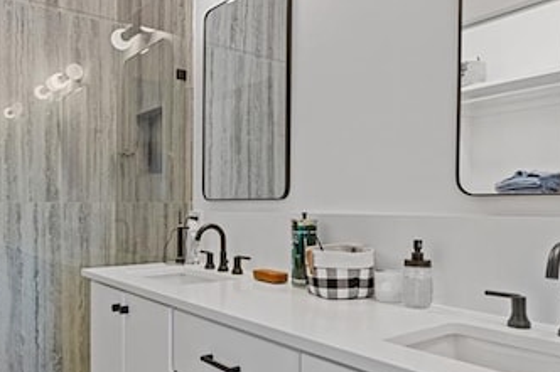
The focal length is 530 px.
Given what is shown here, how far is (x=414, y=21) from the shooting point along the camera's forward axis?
148 cm

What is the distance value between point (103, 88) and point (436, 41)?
1.75 metres

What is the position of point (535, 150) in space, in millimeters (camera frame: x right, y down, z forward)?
(552, -75, 1215)

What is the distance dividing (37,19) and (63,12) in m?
0.13

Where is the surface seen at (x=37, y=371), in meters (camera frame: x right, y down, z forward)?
(-1.13, 0.87, 2.34)

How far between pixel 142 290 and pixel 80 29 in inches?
61.0

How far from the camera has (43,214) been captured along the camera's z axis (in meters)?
2.39

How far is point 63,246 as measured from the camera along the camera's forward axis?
2.43 metres

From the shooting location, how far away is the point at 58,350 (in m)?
2.41

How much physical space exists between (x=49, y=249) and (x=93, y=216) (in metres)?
0.26

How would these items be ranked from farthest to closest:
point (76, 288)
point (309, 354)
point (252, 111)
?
point (76, 288) → point (252, 111) → point (309, 354)

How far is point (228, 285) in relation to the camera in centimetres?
173

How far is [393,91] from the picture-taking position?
1.52m

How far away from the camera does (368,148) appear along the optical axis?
1.58 meters

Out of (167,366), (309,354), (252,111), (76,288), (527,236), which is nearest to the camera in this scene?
(309,354)

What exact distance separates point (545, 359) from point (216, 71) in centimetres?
163

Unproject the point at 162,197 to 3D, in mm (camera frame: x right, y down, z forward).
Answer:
(-567, 58, 2488)

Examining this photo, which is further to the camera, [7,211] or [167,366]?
[7,211]

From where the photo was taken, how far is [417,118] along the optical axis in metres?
1.46

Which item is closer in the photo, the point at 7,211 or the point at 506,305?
the point at 506,305

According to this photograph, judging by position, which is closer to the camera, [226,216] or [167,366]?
[167,366]

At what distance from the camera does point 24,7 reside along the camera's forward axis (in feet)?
7.77

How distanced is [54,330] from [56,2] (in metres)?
1.75
